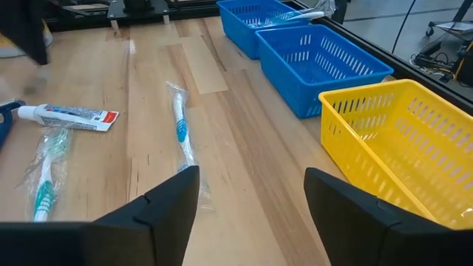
Which side of the small white toothpaste tube at (53, 115) is its far side from the gripper, right or left, as the camera sees it?
Options: right | left
left
Seen from the camera, to align the gripper with the toothbrush at (55, 148), should I move the gripper right or left?
Options: right | left
left
When the toothbrush at (55, 148) is dragged toward the photo's centre, which side of it trails, right or left?
Options: right | left
left
